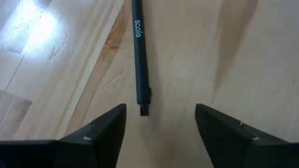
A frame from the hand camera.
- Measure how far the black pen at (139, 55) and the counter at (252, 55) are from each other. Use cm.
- roughly 9.5 cm
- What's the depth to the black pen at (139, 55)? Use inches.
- 5.2 in or so.
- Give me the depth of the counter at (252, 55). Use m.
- The counter at (252, 55) sits about 0.126 m away.
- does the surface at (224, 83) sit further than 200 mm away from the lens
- no
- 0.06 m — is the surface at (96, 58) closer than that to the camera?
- no
